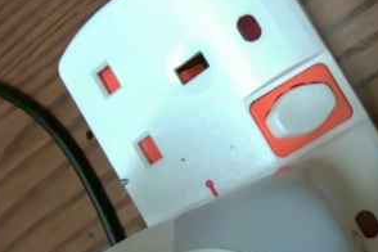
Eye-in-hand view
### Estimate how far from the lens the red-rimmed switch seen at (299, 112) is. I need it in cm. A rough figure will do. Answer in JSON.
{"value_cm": 10}

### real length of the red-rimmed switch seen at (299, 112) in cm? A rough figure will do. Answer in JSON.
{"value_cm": 2}

